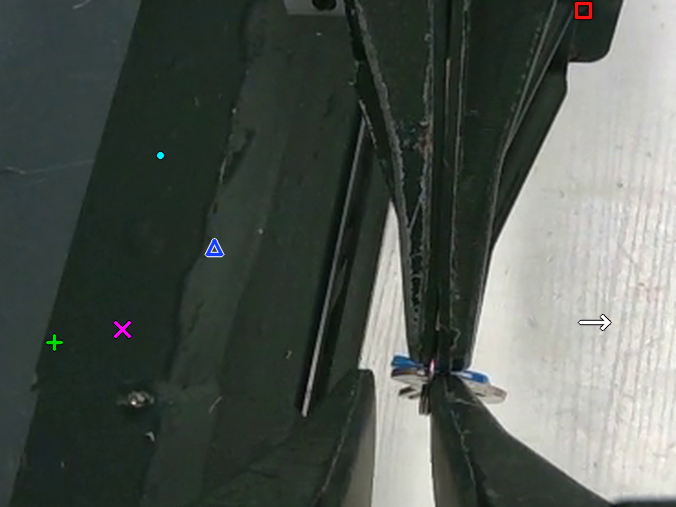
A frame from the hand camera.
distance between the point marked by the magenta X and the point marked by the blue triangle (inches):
2.4
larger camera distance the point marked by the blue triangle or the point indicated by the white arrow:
point marked by the blue triangle
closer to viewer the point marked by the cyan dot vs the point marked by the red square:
point marked by the red square
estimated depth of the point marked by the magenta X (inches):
14.3
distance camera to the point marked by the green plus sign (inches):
14.5
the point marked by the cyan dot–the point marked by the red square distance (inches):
10.7
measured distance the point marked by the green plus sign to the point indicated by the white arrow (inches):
10.5
